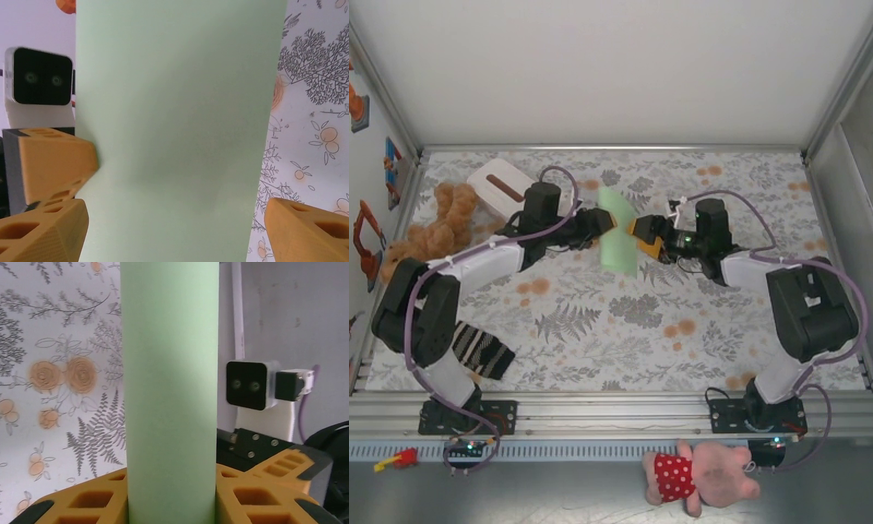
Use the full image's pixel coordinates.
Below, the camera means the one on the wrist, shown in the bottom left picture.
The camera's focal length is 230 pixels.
Input: What's the distance from my viewpoint to the desk at pixel <56, 339>? In centimetres, please. Just the number.
Output: 21.4
Input: What's the distance from my viewpoint to the point at <109, 316>? In centimetres, please. Just the number.
Output: 27.7
Input: What's the distance from my viewpoint to the point at <33, 498>? In centimetres, please. Just the number.
Output: 19.3
